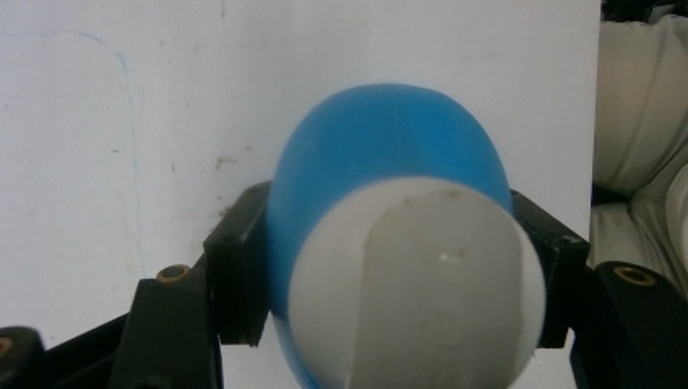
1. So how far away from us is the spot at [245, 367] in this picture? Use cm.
~24.3 centimeters
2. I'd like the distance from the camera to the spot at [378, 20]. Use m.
~0.220 meters
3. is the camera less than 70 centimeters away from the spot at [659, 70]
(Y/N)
Y
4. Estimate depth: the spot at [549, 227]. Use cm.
~8.1 centimeters
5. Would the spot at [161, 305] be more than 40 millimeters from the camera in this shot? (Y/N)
Y
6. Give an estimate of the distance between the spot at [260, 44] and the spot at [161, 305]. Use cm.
~19.7 centimeters
